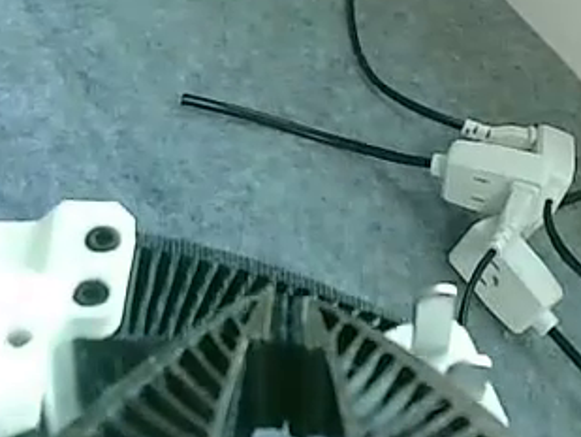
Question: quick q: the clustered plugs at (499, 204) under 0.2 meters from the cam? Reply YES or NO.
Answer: NO

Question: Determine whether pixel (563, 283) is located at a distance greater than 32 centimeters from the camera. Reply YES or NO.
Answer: YES

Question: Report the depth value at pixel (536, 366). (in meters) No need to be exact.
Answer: The depth is 0.38 meters.

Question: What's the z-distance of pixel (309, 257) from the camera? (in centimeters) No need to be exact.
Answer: 38 centimeters.

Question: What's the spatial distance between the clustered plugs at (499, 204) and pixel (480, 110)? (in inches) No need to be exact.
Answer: Close to 4 inches.

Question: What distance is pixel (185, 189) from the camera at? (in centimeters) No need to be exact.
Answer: About 38 centimeters from the camera.

